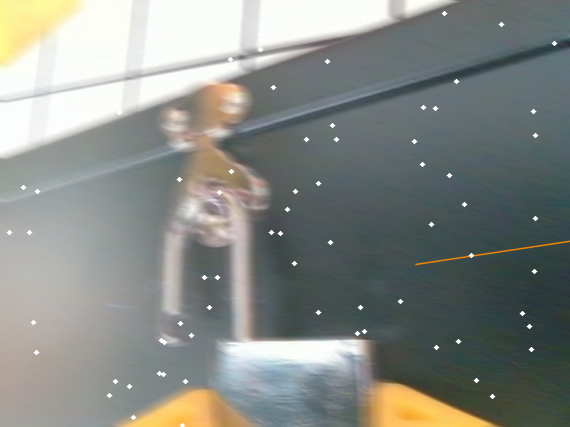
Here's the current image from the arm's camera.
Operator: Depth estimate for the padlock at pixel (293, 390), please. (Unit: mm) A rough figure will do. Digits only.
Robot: 79
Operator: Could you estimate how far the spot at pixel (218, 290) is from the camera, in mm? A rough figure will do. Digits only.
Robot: 113
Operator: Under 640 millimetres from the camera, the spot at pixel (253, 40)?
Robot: Yes
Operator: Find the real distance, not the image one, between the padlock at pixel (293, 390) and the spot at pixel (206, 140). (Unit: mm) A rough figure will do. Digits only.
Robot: 60
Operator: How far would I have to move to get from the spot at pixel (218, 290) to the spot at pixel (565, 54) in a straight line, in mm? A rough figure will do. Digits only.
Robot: 84
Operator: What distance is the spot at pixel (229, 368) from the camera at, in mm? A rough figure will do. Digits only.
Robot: 82
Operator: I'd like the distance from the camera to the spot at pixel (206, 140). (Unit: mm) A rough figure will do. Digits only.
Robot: 115
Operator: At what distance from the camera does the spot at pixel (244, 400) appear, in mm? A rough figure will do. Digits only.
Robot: 80
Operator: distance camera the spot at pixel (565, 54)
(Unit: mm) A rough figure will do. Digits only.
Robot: 97
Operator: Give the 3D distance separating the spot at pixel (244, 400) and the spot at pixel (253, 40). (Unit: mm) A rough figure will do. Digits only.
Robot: 302
